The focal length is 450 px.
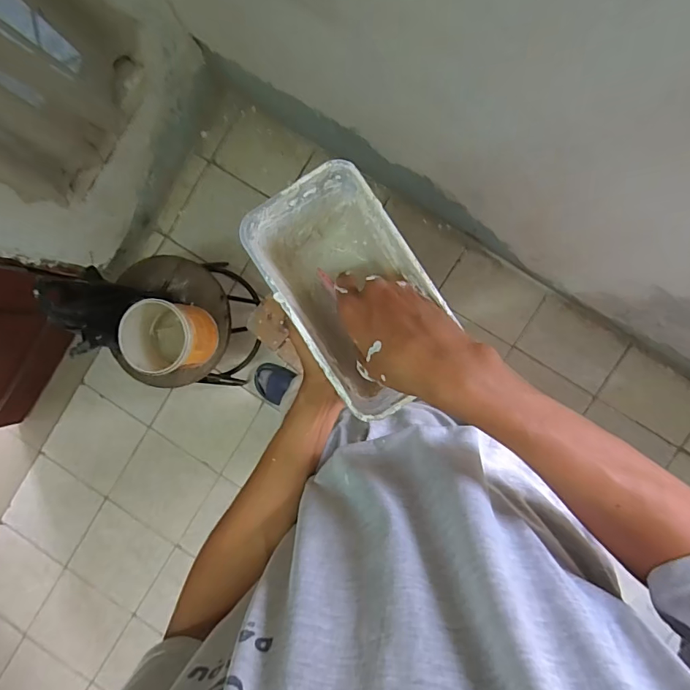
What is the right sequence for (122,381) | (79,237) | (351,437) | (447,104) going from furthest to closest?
(122,381)
(79,237)
(447,104)
(351,437)

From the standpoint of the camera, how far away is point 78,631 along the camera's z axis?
1607 mm

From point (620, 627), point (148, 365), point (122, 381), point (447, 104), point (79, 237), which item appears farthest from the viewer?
point (122, 381)

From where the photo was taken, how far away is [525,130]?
0.790m

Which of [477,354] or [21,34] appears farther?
[21,34]

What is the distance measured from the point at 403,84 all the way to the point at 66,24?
0.783 metres

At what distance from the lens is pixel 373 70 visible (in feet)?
2.941

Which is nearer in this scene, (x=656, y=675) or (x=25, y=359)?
(x=656, y=675)

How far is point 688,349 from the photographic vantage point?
1236mm

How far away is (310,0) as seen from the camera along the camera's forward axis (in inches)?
32.88

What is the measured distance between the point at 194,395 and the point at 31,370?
0.537 metres

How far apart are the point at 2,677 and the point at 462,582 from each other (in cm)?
215.8

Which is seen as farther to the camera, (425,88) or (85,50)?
(85,50)

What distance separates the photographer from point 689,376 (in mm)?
1391

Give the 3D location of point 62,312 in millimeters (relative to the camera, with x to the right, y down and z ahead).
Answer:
(-548, -63, 869)

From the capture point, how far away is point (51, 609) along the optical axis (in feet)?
5.282

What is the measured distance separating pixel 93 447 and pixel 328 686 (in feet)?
5.473

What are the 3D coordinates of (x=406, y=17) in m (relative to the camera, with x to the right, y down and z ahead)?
(0.103, -0.548, 0.749)

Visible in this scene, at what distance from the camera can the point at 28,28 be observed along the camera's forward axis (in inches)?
36.19

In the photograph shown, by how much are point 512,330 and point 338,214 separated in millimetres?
1233

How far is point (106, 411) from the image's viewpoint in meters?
1.591

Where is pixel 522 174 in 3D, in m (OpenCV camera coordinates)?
(0.368, -0.353, 0.926)

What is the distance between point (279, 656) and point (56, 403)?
1.707m
